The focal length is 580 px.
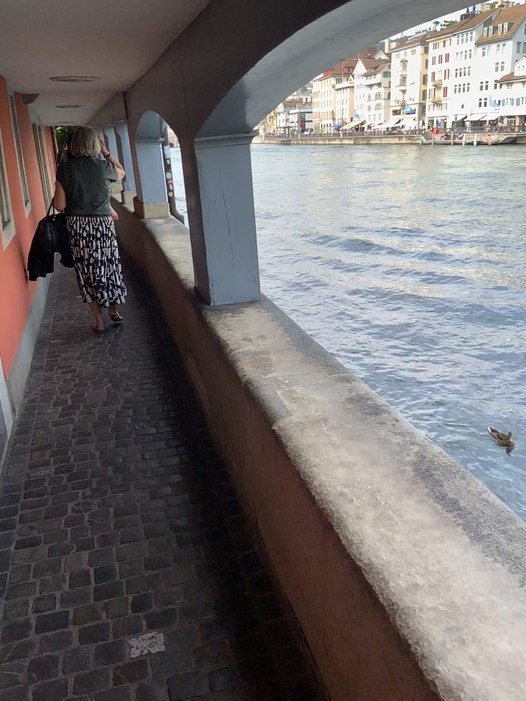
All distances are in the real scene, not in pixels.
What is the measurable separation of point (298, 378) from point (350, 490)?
29.5 inches

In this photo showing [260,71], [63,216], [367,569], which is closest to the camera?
[367,569]

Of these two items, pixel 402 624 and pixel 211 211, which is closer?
pixel 402 624

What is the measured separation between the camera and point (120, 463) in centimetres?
287

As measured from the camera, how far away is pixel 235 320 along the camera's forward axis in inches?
113

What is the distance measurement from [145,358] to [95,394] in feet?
2.15

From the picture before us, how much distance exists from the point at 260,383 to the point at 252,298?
107cm

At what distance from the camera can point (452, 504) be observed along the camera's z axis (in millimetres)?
1411

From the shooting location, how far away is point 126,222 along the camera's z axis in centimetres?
496

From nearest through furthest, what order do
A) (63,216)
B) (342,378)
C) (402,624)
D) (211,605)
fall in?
(402,624) < (211,605) < (342,378) < (63,216)

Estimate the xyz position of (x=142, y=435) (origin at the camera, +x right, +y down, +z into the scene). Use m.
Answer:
(-0.64, 0.50, 3.14)

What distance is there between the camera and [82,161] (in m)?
4.54

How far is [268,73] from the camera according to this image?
1.85 metres

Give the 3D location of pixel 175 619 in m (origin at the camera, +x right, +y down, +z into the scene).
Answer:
(-0.28, 0.90, 1.91)

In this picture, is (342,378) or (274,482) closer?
(274,482)

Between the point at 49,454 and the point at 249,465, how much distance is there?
1.30 metres

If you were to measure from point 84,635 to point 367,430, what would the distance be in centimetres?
111

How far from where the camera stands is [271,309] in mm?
3027

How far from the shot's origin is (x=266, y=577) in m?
2.07

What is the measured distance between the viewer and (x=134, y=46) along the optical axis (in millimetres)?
3031

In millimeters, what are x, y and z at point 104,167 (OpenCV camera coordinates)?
(-1250, -1394, 4629)

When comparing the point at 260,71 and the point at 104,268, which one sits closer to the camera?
the point at 260,71

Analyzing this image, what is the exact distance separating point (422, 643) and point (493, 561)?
28 centimetres
